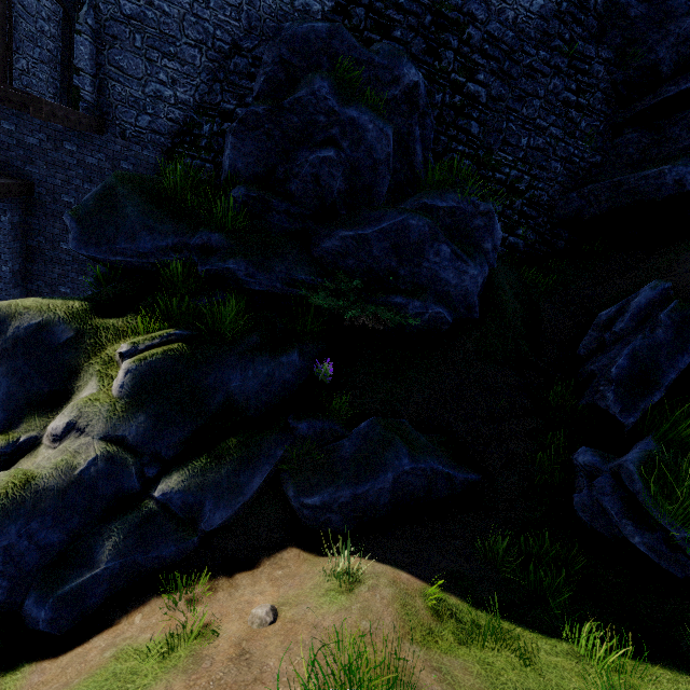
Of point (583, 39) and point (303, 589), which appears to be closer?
point (303, 589)

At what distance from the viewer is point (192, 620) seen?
399 cm

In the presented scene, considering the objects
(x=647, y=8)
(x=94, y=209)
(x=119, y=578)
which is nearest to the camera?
(x=119, y=578)

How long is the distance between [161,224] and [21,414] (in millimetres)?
4216

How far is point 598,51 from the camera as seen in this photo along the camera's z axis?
11422mm

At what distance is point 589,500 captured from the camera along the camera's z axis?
5832 mm

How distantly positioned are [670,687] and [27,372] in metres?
9.14

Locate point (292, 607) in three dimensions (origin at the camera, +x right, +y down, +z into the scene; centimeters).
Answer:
(-65, 328, 431)

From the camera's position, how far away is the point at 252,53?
9773 millimetres

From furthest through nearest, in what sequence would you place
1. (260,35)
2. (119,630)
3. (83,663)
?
1. (260,35)
2. (119,630)
3. (83,663)

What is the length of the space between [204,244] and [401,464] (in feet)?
19.4

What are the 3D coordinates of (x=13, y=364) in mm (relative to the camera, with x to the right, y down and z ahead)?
(-5210, 313, 5422)

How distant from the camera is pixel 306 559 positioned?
18.1 feet

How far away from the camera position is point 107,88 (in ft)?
32.5

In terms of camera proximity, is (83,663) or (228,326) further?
(228,326)

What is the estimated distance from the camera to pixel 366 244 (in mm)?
7875

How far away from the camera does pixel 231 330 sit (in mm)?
5988

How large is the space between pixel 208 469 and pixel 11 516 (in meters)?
2.32

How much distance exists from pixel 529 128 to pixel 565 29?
2972 mm

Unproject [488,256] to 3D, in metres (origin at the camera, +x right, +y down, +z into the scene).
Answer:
(4.12, -2.55, 9.88)

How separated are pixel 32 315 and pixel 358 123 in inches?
295

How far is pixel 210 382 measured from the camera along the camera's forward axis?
19.5 ft

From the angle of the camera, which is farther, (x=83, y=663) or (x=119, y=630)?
(x=119, y=630)
